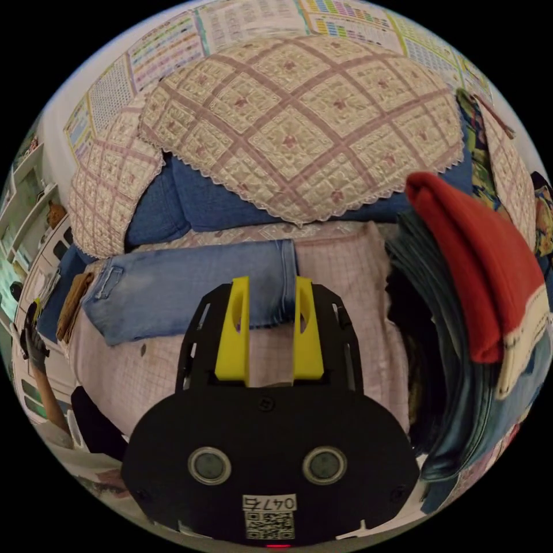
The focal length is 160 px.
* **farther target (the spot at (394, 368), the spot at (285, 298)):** the spot at (285, 298)
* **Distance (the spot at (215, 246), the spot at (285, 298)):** 31.7 cm
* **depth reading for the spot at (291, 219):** 45.7 cm
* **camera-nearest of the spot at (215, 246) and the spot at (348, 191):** the spot at (348, 191)
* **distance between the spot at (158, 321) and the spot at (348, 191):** 62.1 cm
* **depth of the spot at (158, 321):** 37.0 cm
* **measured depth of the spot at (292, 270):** 39.2 cm
